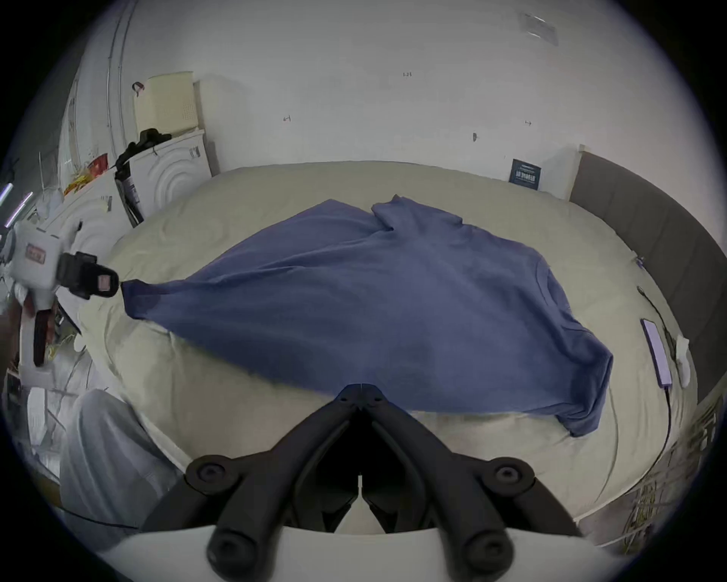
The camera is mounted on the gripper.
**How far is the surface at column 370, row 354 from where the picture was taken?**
About 19.4 centimeters.

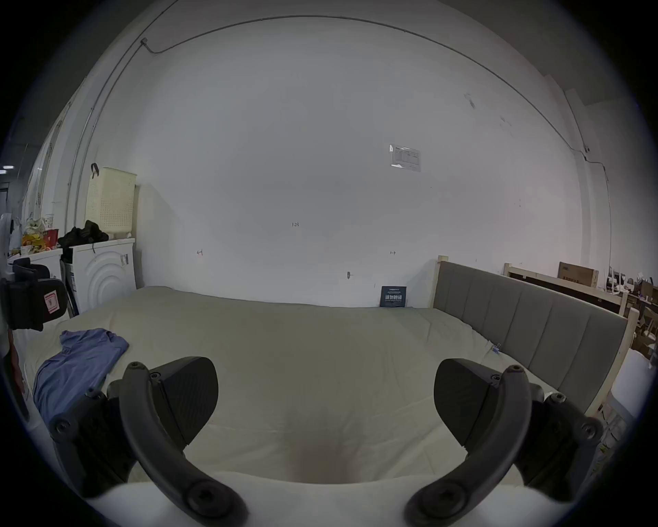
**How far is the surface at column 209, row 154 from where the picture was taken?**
About 102.0 centimeters.

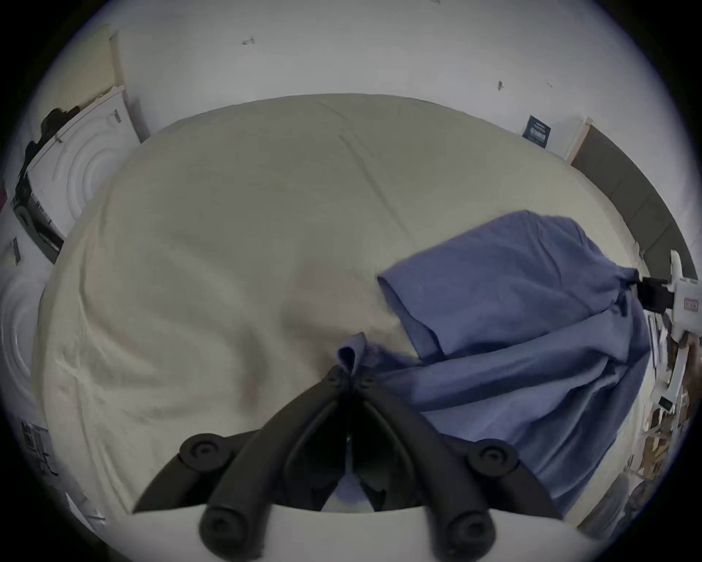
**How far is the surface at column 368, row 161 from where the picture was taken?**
About 22.0 centimeters.

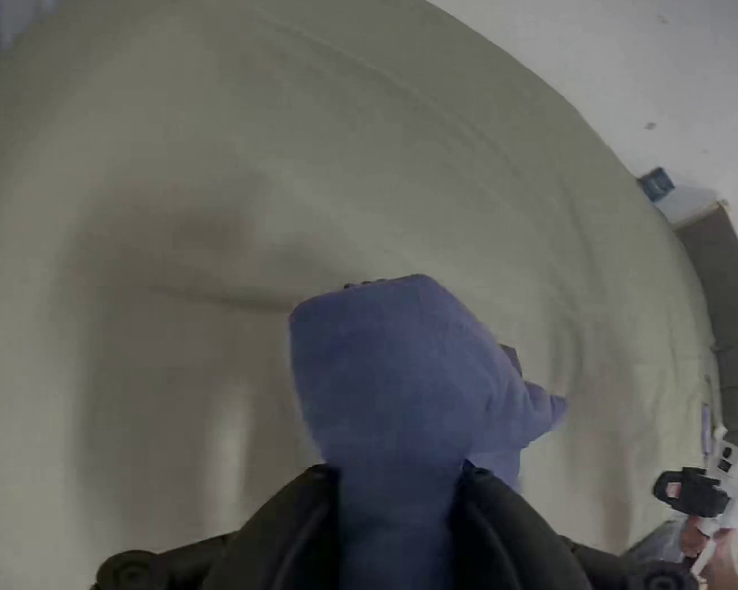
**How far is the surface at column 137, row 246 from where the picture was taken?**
About 15.3 centimeters.

